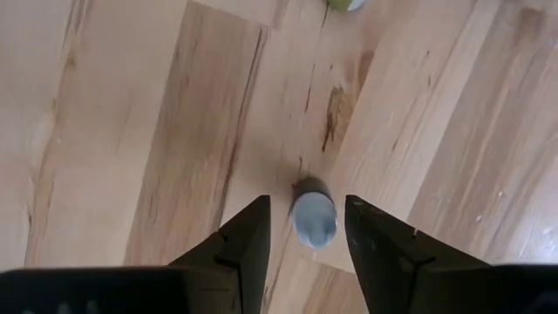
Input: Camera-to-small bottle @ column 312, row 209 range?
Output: 108 mm.
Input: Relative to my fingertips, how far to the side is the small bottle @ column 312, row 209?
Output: Right: 1 mm.
